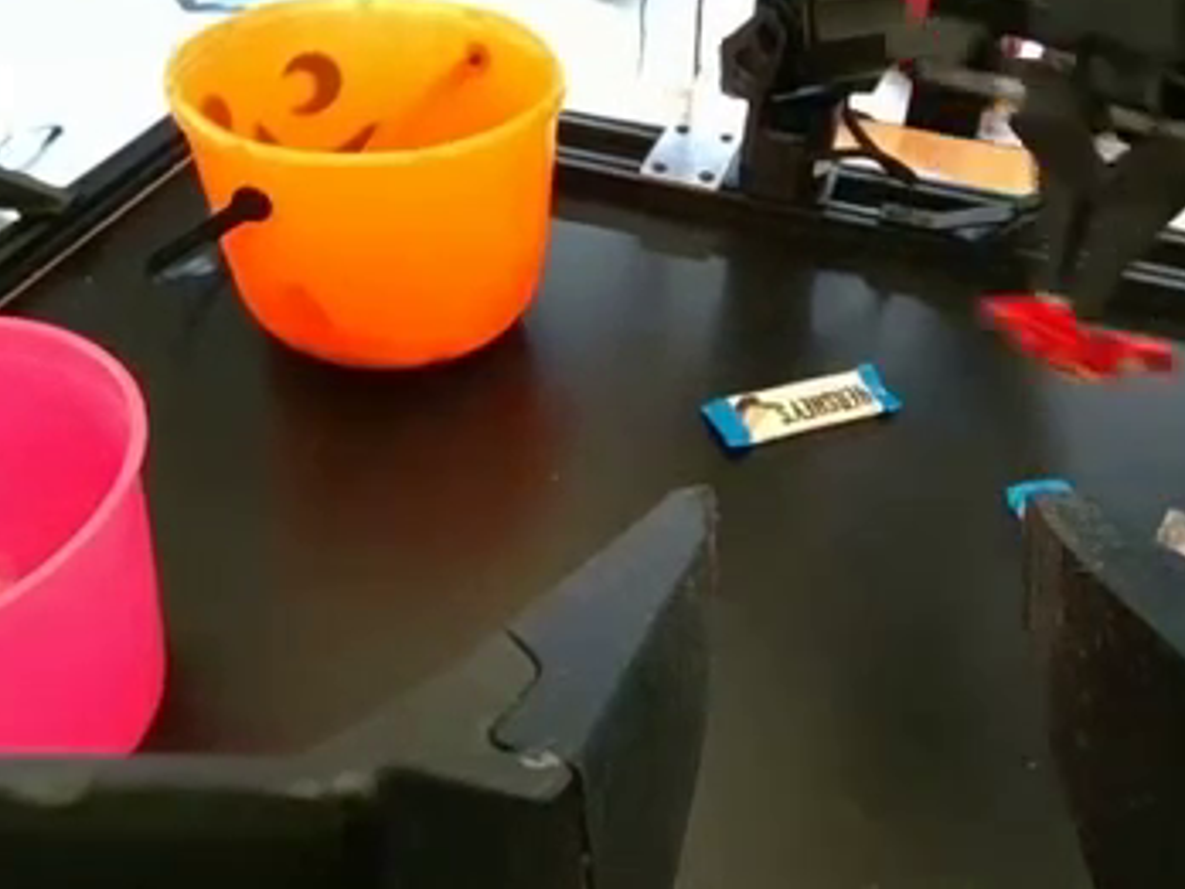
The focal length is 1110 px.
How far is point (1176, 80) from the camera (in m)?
0.37
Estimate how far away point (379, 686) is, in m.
0.40
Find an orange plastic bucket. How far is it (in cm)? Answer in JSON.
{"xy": [362, 103], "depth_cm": 58.3}
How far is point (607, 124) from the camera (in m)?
0.73
